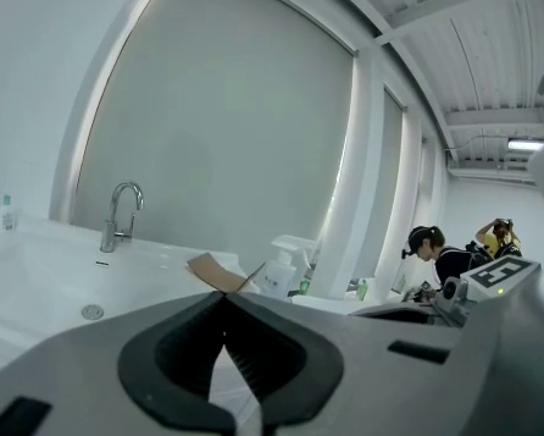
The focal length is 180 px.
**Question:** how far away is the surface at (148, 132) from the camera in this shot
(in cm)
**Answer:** 64.7 cm

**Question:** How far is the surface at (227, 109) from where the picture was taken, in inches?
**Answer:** 33.4 in

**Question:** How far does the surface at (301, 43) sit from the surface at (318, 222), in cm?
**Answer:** 136.5 cm

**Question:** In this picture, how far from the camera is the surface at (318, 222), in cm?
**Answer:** 144.4 cm

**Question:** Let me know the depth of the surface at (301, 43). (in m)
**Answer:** 1.049 m

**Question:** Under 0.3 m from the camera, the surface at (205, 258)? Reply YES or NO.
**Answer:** NO

